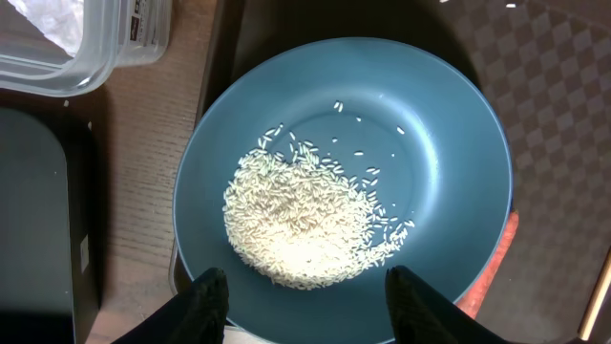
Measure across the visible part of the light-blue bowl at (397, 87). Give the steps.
Physical size ≈ 19.9 cm
Opposite edges: (175, 191), (511, 191)
Size in pixels = 511 - 175 = 336 px
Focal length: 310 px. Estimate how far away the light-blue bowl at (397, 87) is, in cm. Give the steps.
Distance = focal length × physical size / size in pixels = 310 × 19.9 / 336 = 18.4 cm
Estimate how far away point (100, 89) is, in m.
0.19
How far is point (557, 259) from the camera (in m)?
0.27
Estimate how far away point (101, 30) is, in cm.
9.3
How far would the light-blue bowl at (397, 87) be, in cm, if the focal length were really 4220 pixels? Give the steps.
Distance = focal length × physical size / size in pixels = 4220 × 19.9 / 336 = 249.9 cm
